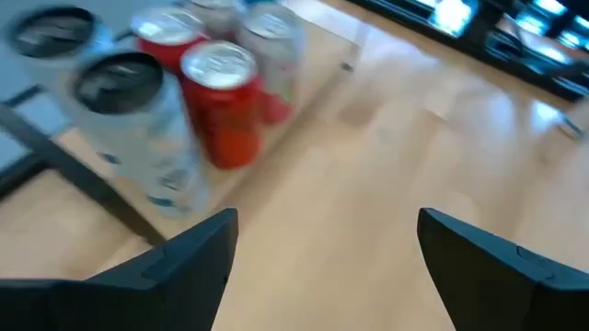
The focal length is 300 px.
Input: What distance separates pixel (x=558, y=301) from pixel (x=142, y=28), in cm? Roughly is fine. Answer in a sentence.
Output: The 3D distance between pixel (x=558, y=301) and pixel (x=142, y=28) comes to 30cm.
Input: I'd like the distance from the camera to pixel (x=354, y=200). Report lengths in cm. Roughly is fine. Answer in a sentence.
Output: The camera is separated from pixel (x=354, y=200) by 38cm.
Input: farther from camera: pixel (x=142, y=28) or pixel (x=558, y=301)? Answer in a sentence.
Output: In terms of distance to the camera, between pixel (x=142, y=28) and pixel (x=558, y=301) the larger belongs to pixel (x=142, y=28).
Input: i need the depth for pixel (x=333, y=212)
Report lengths in cm. Roughly is fine. Answer in a sentence.
Output: The camera is separated from pixel (x=333, y=212) by 36cm.
Input: What's the distance from my viewpoint to pixel (x=269, y=244), in cm? Roughly is fine. Answer in a sentence.
Output: Seen from the camera, pixel (x=269, y=244) lies at a depth of 34cm.
